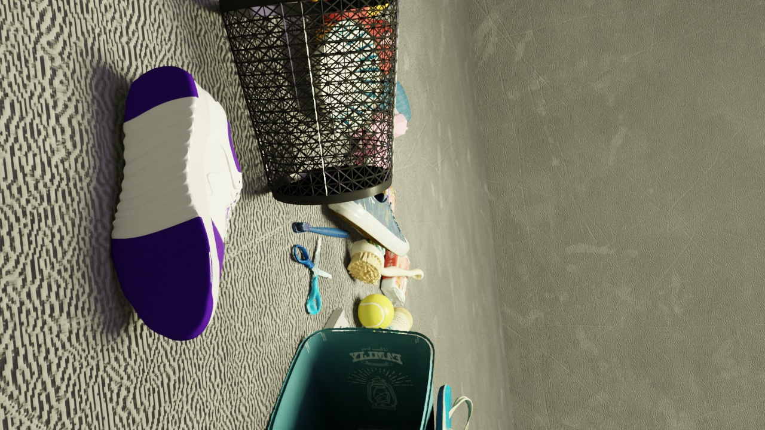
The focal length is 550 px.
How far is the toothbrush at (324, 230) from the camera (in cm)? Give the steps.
Opposite edges: (292, 226), (349, 233)
Physical span parallel to the image plane ~ 9.2 cm
Span in the image = sqrt((349 - 292)**2 + (233 - 226)**2) = 57 px
Depth = focal length * physical span / span in the image = 550 * 9.2 / 57 = 88.8 cm
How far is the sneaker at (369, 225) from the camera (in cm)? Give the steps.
Opposite edges: (385, 190), (406, 255)
Physical span parallel to the image plane ~ 12.2 cm
Span in the image = sqrt((406 - 385)**2 + (255 - 190)**2) = 68 px
Depth = focal length * physical span / span in the image = 550 * 12.2 / 68 = 98.7 cm
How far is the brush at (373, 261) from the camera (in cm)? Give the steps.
Opposite edges: (352, 243), (420, 279)
Physical span parallel to the image plane ~ 14.8 cm
Span in the image = sqrt((420 - 352)**2 + (279 - 243)**2) = 77 px
Depth = focal length * physical span / span in the image = 550 * 14.8 / 77 = 105.7 cm
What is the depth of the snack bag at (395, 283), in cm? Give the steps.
Opposite edges: (402, 256), (395, 306)
Physical span parallel to the image plane ~ 10.7 cm
Span in the image = sqrt((402 - 395)**2 + (306 - 256)**2) = 50 px
Depth = focal length * physical span / span in the image = 550 * 10.7 / 50 = 117.7 cm
